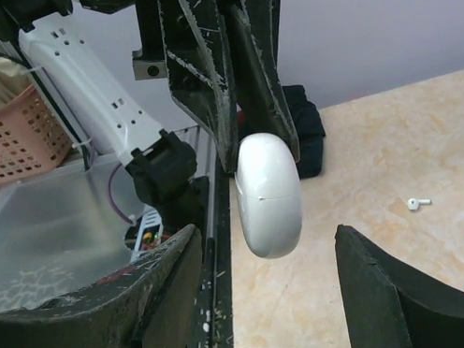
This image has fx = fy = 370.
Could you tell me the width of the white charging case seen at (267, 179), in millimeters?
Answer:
About 23 mm, judging by the image.
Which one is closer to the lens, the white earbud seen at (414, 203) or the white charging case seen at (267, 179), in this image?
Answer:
The white charging case.
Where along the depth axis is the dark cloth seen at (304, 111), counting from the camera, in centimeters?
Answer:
I'd estimate 67.7 cm.
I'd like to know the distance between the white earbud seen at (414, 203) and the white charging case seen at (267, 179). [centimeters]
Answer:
approx 41.4 cm
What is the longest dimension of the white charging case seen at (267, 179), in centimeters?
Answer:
I'd guess 4.7 cm.
